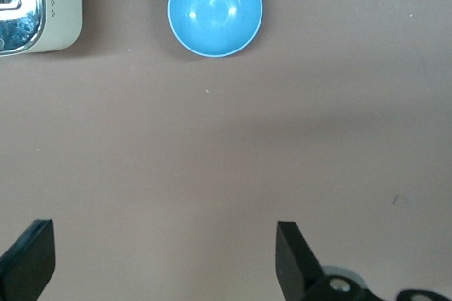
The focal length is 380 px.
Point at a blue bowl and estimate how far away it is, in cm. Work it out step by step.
Pixel: (215, 0)
Edge pixels: (168, 9), (261, 9)
Size in pixels = 261 - 168 = 93 px
Physical size: about 13.5 cm
Depth = focal length * physical size / size in pixels = 380 * 13.5 / 93 = 55.2 cm
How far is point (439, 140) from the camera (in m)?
0.619
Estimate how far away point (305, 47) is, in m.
0.596
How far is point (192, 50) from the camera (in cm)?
54.8
